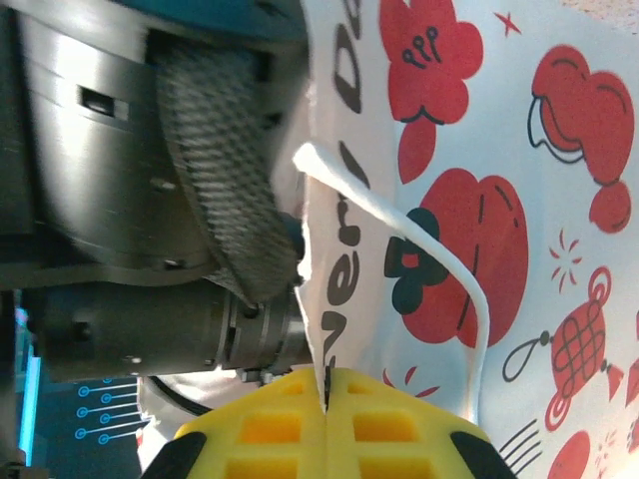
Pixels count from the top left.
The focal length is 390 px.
<question>In the actual world, the spot at pixel <175, 320> is how far from the spot at pixel <187, 155> in cm?</question>
<answer>6.3</answer>
<question>In the actual world, the spot at pixel <174, 379> is how far from the spot at pixel <62, 409> in cm?</question>
<answer>71.0</answer>
<question>In the actual world, the spot at pixel <104, 287> is how far from the spot at pixel <390, 440> in cm?</question>
<answer>7.5</answer>
<question>From the camera's viewpoint, is the spot at pixel <104, 287> closer in than the spot at pixel <62, 409>? Return a boolean.</question>
<answer>true</answer>
<question>Of the two, the spot at pixel <234, 426> and the spot at pixel <174, 379>, which one is farther back?</question>
<answer>spot at pixel <174, 379></answer>
